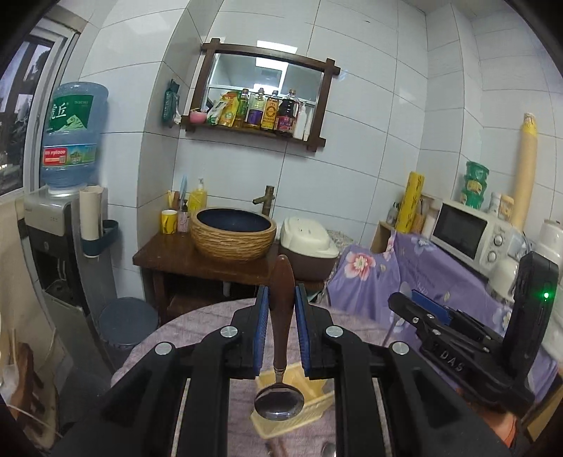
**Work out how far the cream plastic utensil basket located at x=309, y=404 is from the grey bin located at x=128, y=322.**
82.1 centimeters.

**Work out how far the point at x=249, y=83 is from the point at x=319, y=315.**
122.5 centimeters.

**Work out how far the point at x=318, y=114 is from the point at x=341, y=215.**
60.7 centimeters.

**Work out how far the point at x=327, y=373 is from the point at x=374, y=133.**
134.9 centimeters.

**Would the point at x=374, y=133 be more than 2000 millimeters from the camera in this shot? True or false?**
False.

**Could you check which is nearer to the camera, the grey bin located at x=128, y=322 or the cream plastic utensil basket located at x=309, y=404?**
The cream plastic utensil basket.

